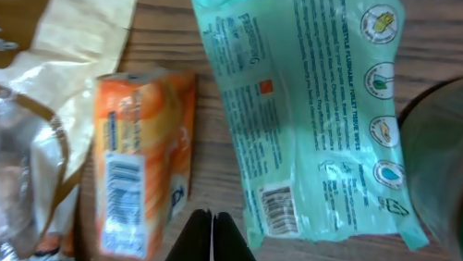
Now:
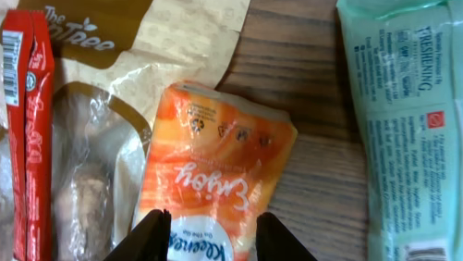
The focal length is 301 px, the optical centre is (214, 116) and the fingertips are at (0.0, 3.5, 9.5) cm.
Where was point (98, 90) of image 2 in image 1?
[1, 87]
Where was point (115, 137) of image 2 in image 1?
[26, 127]
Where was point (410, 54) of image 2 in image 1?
[240, 35]
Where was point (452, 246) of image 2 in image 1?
[294, 184]
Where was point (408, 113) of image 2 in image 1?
[245, 83]
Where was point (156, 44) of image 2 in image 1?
[54, 44]
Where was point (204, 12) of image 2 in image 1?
[96, 12]
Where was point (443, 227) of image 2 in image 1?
[285, 170]
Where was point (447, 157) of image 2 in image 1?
[279, 115]
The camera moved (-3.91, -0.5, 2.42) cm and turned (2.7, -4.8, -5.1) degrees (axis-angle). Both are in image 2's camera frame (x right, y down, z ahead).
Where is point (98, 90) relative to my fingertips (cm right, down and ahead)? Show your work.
Match in image 1: (1, 87)
Lens distortion: small
Without the rotation = (1, 87) rotated by (-2.7, 4.8, 5.1) degrees = (40, 86)
Shift in x = 40 - 98 = -58 px
Pixels from centre = 40 - 214 = -174 px
Depth = (focal length * move right - pixels from centre * move ahead) / shift = (301 * (-3.91) - (-174) * 2.42) / (-58) = (-1176.91 - (-421.08)) / (-58) = -755.83 / (-58) = 13.0 cm
Right of the camera = (x - centre x) * depth / focal length = (98 - 214) * 13.0 / 301 = -5.0 cm
Down from the camera = (y - centre y) * depth / focal length = (90 - 116) * 13.0 / 301 = -1.1 cm
From the fingertips = (right, down, depth) - fingertips = (-5.0, -1.1, 13.0) - (0.0, 3.5, 9.5) = (-5.0, -4.6, 3.5) cm
Between the fingers? no
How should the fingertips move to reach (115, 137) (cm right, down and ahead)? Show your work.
Match in image 1: (26, 127)
Lens distortion: small
Without the rotation = (26, 127) rotated by (-2.7, 4.8, 5.1) degrees = (58, 125)
Shift in x = 58 - 115 = -57 px
Pixels from centre = 58 - 214 = -156 px
Depth = (focal length * move right - pixels from centre * move ahead) / shift = (301 * (-3.91) - (-156) * 2.42) / (-57) = (-1176.91 - (-377.52)) / (-57) = -799.39 / (-57) = 14.0 cm
Right of the camera = (x - centre x) * depth / focal length = (115 - 214) * 14.0 / 301 = -4.6 cm
Down from the camera = (y - centre y) * depth / focal length = (137 - 116) * 14.0 / 301 = 1.0 cm
From the fingertips = (right, down, depth) - fingertips = (-4.6, 1.0, 14.0) - (0.0, 3.5, 9.5) = (-4.6, -2.5, 4.5) cm
Between the fingers? no
